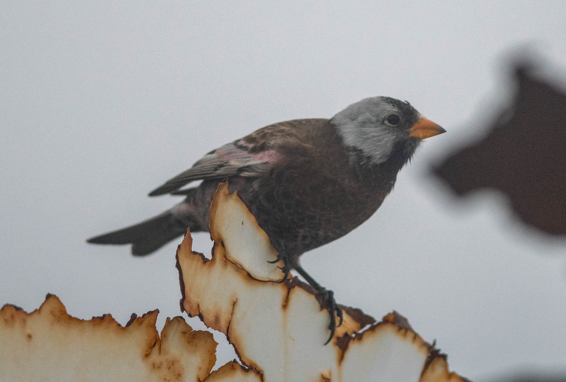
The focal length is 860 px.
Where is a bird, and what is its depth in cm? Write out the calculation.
Position in the image: (296, 181)
Edge pixels: (87, 240), (444, 130)
Apparent size = √((444 − 87)² + (240 − 130)²) = 374 px
True size ≈ 16.8 cm
Depth = focal length × true size / apparent size = 860 × 16.8 / 374 = 38.6 cm
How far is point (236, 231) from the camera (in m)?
0.259
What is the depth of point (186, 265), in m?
0.245
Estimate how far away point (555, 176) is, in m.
0.317
